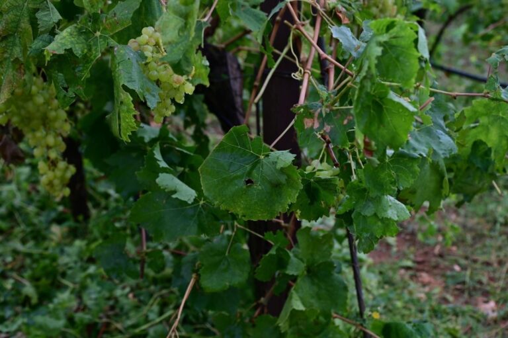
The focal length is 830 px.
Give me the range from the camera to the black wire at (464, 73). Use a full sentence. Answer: In this image, the depth of the black wire at (464, 73) is roughly 84.1 in.
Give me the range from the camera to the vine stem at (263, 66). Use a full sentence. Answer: In this image, the depth of the vine stem at (263, 66) is roughly 56.5 in.
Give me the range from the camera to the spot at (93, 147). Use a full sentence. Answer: In this image, the depth of the spot at (93, 147) is roughly 63.1 in.
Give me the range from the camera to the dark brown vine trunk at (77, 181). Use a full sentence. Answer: In this image, the depth of the dark brown vine trunk at (77, 181) is roughly 88.0 in.
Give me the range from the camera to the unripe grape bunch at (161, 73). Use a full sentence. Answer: In this image, the depth of the unripe grape bunch at (161, 73) is roughly 42.4 in.
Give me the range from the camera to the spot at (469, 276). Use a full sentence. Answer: In this image, the depth of the spot at (469, 276) is roughly 84.7 in.
